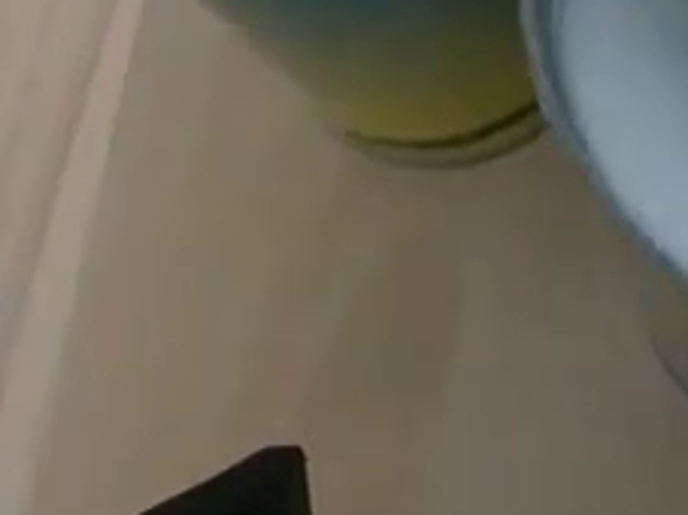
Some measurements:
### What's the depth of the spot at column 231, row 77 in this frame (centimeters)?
That's 20.7 centimeters.

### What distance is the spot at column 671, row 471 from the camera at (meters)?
About 0.156 meters from the camera.

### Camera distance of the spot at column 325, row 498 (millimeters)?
Roughly 179 millimeters.

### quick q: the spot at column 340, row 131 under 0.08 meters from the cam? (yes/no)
No.

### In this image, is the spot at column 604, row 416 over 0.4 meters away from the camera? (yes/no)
No.

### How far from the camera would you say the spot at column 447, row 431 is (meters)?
Roughly 0.173 meters from the viewpoint.

